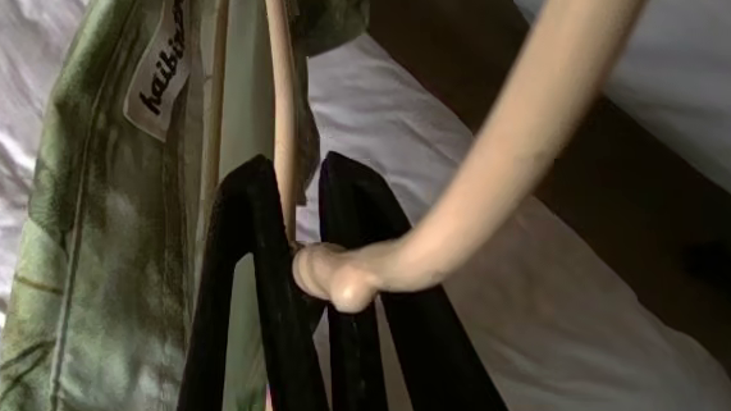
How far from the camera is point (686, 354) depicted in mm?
954

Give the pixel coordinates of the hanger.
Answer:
[533,71]

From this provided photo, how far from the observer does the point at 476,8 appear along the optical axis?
1.969 metres

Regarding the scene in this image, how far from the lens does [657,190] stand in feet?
5.918

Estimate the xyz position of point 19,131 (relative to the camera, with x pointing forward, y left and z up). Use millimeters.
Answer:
(919, 404, 87)

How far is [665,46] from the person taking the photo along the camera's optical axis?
1.359 metres

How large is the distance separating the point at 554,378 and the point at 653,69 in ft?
2.244

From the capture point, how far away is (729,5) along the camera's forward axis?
1.290 meters

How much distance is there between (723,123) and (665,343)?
544 mm

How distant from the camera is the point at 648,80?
4.616 feet

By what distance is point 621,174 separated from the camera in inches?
71.15

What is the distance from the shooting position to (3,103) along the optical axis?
93.6 cm

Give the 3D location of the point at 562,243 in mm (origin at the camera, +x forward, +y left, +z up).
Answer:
(990, -217, -45)
